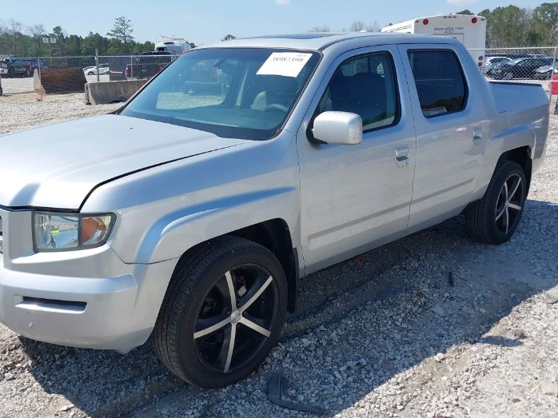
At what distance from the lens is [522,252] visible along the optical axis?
535 centimetres

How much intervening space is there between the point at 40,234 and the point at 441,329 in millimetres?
2713

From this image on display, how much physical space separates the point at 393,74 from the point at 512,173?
194 centimetres

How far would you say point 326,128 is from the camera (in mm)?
3199

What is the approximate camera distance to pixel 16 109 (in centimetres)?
1789

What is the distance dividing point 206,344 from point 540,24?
211 ft

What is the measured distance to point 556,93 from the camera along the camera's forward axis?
15618 mm

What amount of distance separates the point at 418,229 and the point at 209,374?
2195 mm

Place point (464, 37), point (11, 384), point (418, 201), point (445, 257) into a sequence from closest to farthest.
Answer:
point (11, 384) → point (418, 201) → point (445, 257) → point (464, 37)

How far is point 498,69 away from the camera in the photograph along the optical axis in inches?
1083

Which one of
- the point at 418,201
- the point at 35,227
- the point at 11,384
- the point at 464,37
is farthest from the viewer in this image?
the point at 464,37

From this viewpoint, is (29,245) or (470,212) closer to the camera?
(29,245)

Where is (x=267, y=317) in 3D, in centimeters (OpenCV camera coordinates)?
(-7, 65, 335)

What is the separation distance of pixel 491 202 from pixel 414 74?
63.3 inches

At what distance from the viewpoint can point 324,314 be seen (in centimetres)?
410

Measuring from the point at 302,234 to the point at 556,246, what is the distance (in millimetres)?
3279

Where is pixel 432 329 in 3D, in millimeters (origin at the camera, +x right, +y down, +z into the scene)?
(1062, 834, 3952)

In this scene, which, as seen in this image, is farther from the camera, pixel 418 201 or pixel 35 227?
pixel 418 201

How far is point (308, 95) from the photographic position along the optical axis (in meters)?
3.43

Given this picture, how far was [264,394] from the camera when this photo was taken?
3176 millimetres

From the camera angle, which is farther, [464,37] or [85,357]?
[464,37]

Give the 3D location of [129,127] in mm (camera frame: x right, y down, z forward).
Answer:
(-969, -530, 3594)

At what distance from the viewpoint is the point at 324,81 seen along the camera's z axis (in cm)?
353
